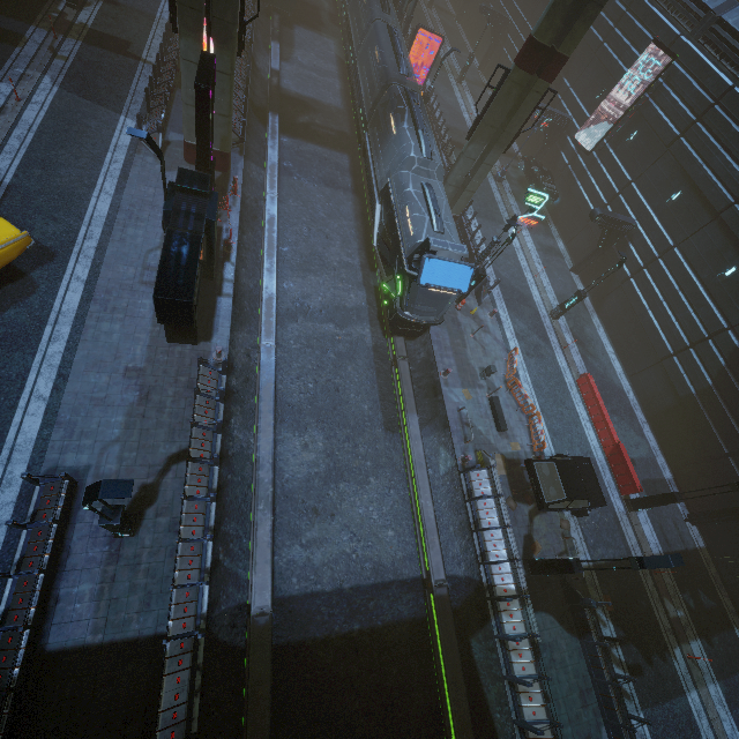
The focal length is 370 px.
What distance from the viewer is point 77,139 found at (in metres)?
17.4

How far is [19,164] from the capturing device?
15.7 m

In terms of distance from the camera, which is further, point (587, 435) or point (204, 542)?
point (587, 435)

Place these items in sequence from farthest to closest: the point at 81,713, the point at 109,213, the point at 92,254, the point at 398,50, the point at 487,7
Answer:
the point at 487,7
the point at 398,50
the point at 109,213
the point at 92,254
the point at 81,713

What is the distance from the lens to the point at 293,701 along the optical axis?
11.7 metres

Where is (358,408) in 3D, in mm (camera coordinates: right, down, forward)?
(-517, 1822, 17406)

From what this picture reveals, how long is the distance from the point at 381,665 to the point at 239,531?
22.5 ft

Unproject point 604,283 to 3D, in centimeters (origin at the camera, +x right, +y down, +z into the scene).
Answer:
(1691, -619, 2659)

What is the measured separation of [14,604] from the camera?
945 cm

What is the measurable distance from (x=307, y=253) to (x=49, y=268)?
11.4m

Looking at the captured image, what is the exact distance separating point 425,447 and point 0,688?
48.6 ft

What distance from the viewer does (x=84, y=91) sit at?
18969mm

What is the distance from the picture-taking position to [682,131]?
22453mm

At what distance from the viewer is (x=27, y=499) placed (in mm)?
10781

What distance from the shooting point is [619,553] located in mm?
17594

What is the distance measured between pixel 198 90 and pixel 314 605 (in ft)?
61.3

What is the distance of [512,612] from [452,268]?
1371 centimetres

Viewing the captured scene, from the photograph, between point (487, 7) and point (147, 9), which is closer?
point (147, 9)

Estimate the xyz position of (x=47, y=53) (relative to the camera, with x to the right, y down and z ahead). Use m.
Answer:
(-16.74, -16.44, 19.23)

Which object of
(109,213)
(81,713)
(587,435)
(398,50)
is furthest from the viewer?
(398,50)

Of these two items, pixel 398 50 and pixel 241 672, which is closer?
pixel 241 672

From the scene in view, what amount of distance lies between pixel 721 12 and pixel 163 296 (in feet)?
114

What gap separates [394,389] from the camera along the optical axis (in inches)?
731
